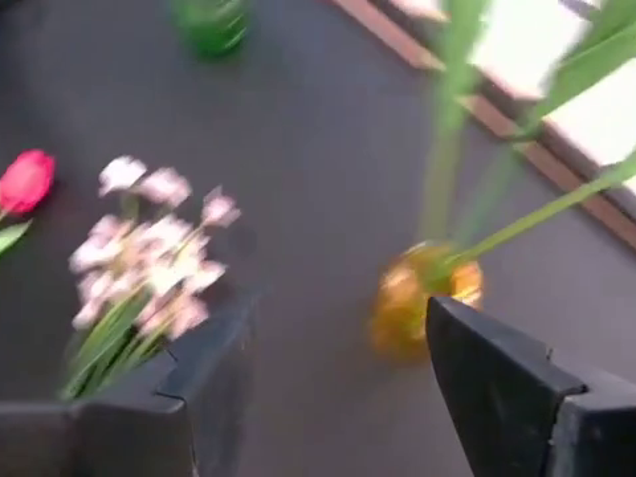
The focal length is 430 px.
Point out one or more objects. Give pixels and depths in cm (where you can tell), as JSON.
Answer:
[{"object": "yellow vase", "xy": [423, 298]}, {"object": "tulip stems", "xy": [449, 147], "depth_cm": 36.9}]

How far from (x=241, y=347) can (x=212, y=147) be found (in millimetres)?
318

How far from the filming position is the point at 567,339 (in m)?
0.302

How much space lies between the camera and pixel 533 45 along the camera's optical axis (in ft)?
1.332

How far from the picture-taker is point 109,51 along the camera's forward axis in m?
0.426

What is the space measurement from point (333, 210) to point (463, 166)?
0.116 meters

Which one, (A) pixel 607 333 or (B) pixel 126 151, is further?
(B) pixel 126 151

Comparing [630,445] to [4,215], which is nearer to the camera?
[630,445]

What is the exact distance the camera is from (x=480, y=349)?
3.10 inches

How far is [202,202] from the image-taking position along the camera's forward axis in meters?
0.356

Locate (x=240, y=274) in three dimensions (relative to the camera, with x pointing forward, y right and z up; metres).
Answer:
(0.329, -0.059, -0.028)

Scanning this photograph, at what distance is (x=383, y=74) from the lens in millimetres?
403

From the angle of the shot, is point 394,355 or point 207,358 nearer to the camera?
point 207,358

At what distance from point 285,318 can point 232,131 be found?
0.579ft

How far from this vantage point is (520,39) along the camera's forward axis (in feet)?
1.343

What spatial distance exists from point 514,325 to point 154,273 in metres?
0.262

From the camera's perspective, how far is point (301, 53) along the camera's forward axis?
417 mm

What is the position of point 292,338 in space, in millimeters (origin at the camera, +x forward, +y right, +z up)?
(309, -19, -72)
